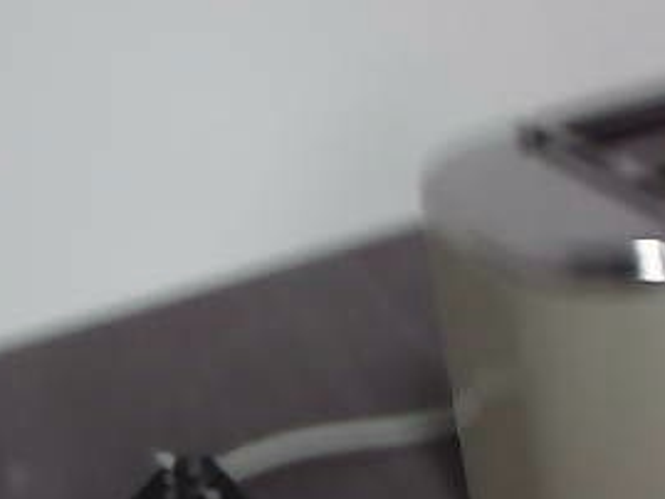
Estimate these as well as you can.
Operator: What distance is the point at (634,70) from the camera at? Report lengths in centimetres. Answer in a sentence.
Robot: The range from the camera to the point at (634,70) is 89.3 centimetres.
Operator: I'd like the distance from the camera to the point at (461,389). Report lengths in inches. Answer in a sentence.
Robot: In this image, the depth of the point at (461,389) is roughly 17.2 inches.
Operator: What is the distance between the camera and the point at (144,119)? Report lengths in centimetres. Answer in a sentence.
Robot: The point at (144,119) appears at a camera distance of 76.8 centimetres.
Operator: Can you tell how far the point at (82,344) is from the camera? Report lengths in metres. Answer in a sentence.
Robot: The point at (82,344) lies at roughly 0.759 metres from the camera.
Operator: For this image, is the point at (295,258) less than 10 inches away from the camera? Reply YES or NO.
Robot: NO
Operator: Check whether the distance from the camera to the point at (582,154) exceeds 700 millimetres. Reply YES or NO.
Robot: NO
